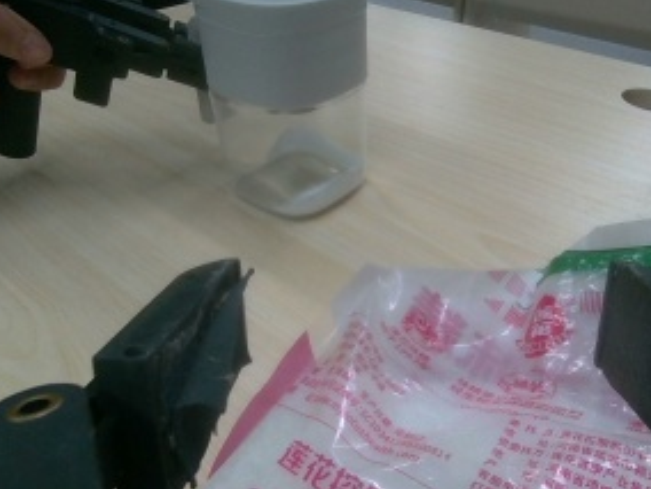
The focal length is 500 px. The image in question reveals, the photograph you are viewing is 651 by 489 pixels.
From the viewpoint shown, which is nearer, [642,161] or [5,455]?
[5,455]

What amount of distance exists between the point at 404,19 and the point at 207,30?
40.9 cm

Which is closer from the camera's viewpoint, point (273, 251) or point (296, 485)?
point (296, 485)

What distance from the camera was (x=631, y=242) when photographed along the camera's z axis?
0.20 metres

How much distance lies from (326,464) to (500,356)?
3.70 inches

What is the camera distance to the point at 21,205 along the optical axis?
31.8cm

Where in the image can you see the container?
(285, 104)

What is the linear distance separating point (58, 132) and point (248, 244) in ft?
0.69

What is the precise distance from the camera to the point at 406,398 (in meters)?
0.15

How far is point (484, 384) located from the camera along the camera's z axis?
0.17 metres

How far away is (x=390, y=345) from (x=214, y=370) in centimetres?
10.4

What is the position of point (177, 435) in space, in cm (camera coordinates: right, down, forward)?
(-2.0, 2.7, 7.1)

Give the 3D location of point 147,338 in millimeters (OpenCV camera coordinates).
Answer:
(-24, 13, 71)

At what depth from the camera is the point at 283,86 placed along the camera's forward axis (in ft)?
0.80

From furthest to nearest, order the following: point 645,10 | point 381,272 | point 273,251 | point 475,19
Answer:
point 475,19
point 645,10
point 273,251
point 381,272

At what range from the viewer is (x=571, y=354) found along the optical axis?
175mm

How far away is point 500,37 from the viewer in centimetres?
53.5

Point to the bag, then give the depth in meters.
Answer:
[464,414], 0.146 meters

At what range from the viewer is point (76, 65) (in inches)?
10.68
